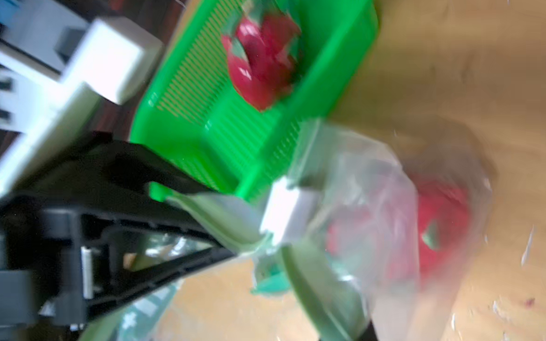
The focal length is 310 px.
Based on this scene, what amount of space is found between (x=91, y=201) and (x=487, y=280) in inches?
11.63

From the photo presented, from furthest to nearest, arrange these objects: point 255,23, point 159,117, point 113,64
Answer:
point 159,117 > point 255,23 > point 113,64

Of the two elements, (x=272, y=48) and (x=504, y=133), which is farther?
(x=272, y=48)

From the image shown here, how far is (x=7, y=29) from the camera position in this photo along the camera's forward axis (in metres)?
0.152

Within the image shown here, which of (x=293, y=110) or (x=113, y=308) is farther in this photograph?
(x=293, y=110)

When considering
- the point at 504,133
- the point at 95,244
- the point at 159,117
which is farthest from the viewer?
the point at 159,117

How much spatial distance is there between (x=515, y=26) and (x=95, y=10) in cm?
35.1

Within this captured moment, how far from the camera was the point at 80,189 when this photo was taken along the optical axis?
0.177 m

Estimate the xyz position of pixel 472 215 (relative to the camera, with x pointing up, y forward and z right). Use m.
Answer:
(-0.040, 0.269, 0.189)

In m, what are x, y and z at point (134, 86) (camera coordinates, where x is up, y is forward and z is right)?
(0.040, 0.169, -0.066)

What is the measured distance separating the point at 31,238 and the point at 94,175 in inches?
1.36

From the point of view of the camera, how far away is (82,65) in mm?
154

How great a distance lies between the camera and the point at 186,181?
20.3 centimetres

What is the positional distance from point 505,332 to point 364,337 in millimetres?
252

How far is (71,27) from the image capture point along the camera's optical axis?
149 mm

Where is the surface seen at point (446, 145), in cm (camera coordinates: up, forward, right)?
(2.4, 29.5, 18.0)

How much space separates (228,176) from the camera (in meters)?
0.497

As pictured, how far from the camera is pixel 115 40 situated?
5.94 inches

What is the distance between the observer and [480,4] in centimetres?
29.4

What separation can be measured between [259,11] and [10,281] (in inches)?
13.01

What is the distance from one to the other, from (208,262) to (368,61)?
296 mm

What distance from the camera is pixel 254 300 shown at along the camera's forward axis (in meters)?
0.425
